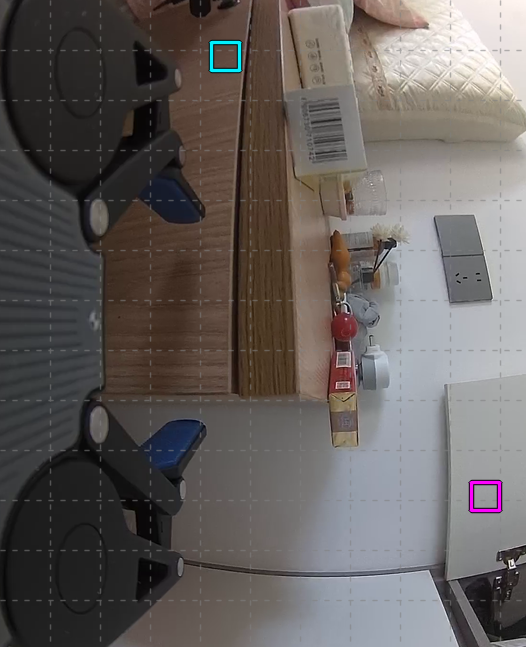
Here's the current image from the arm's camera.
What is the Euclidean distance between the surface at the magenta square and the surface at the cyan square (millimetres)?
659
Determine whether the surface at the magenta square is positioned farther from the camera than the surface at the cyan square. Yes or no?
yes
